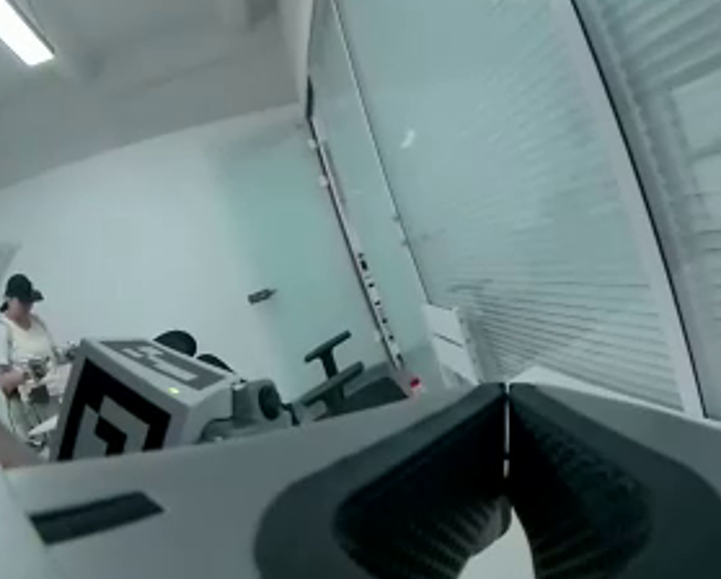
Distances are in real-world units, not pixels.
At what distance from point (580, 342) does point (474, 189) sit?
0.368 meters

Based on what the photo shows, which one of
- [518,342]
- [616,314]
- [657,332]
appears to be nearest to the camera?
[657,332]

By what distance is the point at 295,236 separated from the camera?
3.222 m

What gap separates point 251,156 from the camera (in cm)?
317.0

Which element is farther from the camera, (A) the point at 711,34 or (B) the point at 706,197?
(B) the point at 706,197

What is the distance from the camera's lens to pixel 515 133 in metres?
0.547

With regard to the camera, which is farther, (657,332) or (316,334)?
(316,334)

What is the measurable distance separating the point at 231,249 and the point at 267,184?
566 millimetres

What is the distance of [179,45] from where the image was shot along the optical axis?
307.0 centimetres

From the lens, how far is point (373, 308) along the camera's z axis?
329.7cm

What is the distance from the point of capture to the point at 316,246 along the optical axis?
3.240 meters

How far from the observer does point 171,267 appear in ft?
10.297

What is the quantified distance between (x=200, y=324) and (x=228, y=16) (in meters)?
2.478

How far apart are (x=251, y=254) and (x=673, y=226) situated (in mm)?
3094

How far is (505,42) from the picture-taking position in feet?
1.578

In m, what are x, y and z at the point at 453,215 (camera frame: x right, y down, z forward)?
(0.215, -0.171, 0.911)

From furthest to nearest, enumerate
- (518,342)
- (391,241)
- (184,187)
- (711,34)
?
1. (184,187)
2. (391,241)
3. (518,342)
4. (711,34)

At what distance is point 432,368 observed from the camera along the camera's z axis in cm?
174.1

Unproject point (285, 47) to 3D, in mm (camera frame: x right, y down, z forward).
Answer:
(-790, -2034, 3162)

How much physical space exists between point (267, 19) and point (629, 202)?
12.368 feet

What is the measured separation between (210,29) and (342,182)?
85.90 inches

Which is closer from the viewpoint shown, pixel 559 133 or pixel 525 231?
pixel 559 133

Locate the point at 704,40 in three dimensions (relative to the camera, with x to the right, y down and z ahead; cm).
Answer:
(29.7, -21.7, 20.7)
